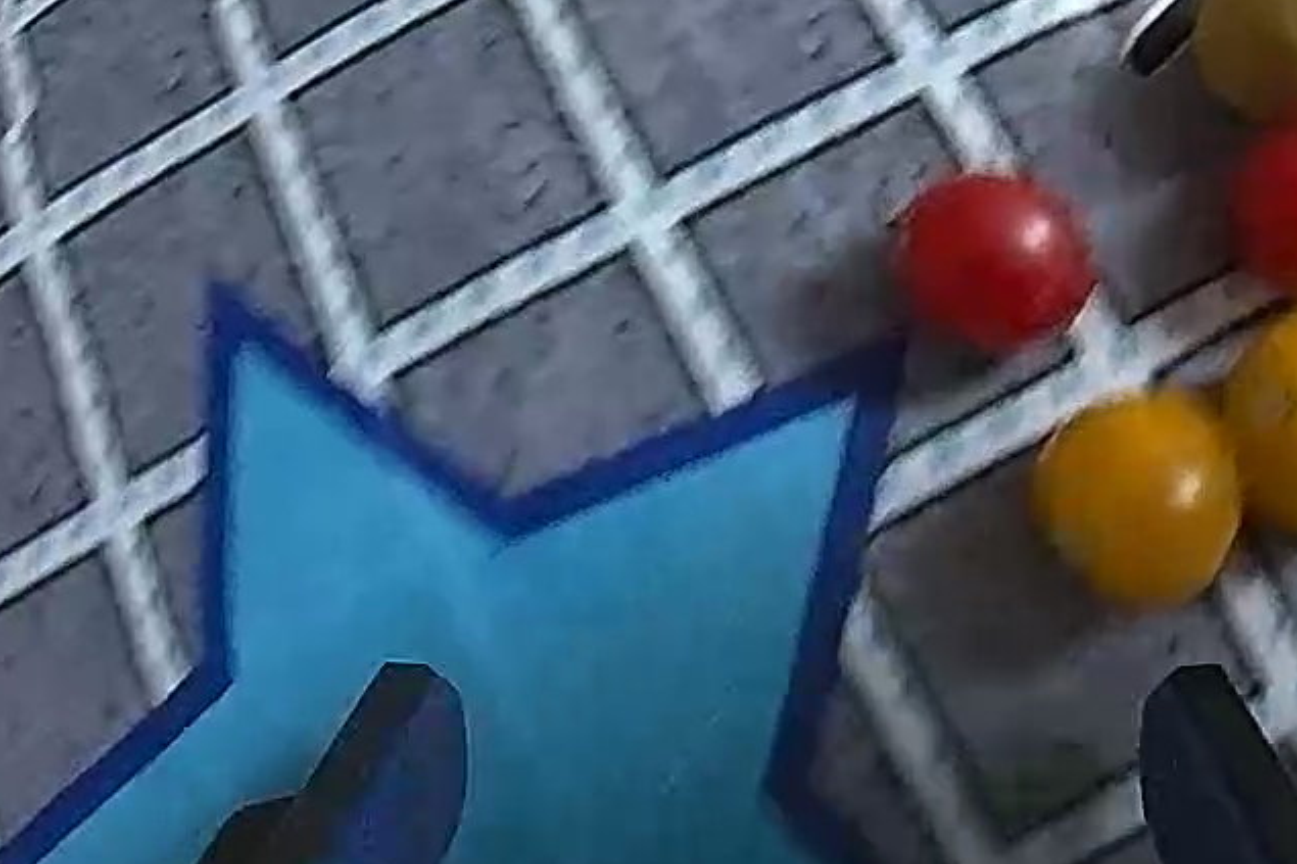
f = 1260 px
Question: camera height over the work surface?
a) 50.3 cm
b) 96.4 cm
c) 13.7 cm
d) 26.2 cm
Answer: c

